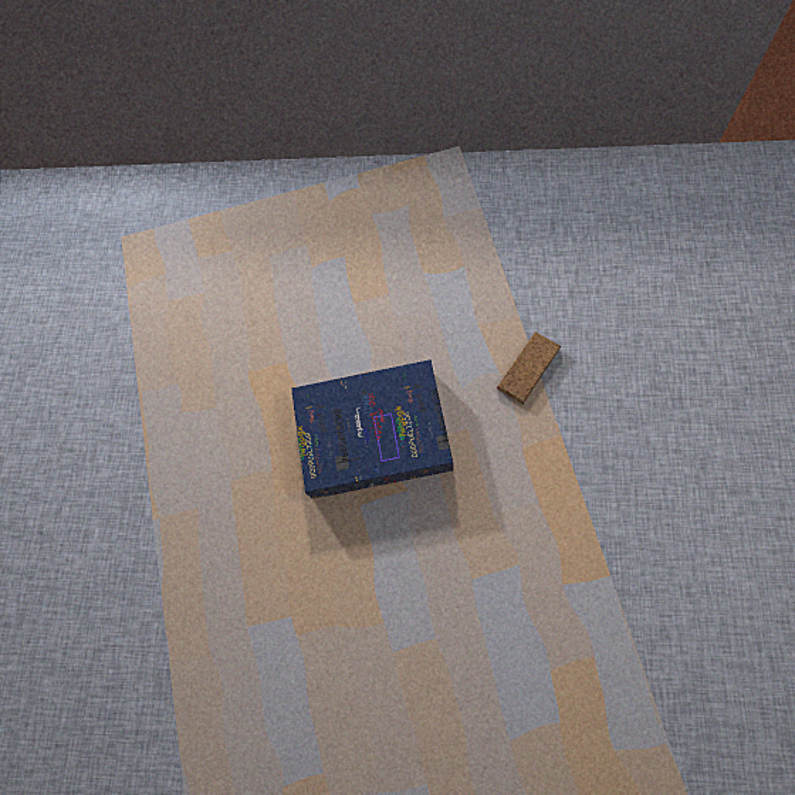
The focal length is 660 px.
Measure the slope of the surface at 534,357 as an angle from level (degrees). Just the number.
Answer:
0
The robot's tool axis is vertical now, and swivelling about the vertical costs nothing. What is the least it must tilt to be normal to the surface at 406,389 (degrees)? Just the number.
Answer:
0
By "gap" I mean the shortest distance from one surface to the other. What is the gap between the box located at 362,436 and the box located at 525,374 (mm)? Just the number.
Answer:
47
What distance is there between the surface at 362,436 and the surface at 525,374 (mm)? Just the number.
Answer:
138
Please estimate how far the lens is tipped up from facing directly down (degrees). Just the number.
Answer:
20
